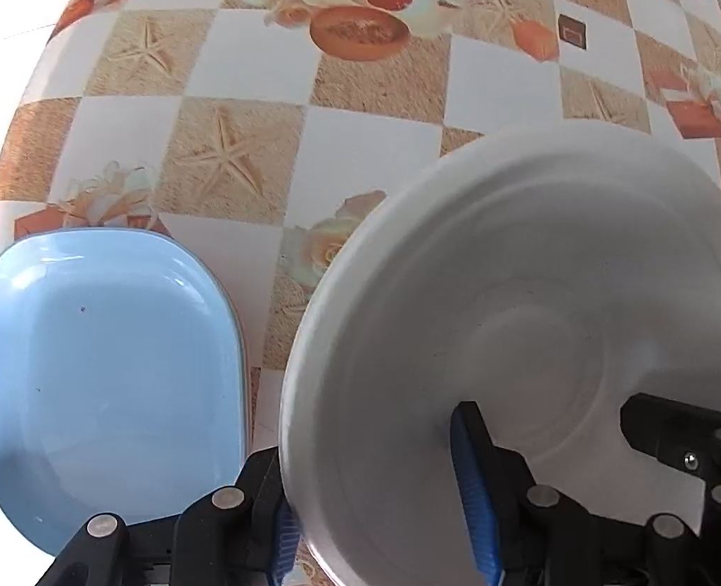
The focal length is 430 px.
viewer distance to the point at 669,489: 0.11 metres.
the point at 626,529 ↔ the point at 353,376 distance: 0.07 metres.
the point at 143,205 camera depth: 0.20 metres.
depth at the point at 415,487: 0.11 metres.
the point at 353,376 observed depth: 0.10 metres.
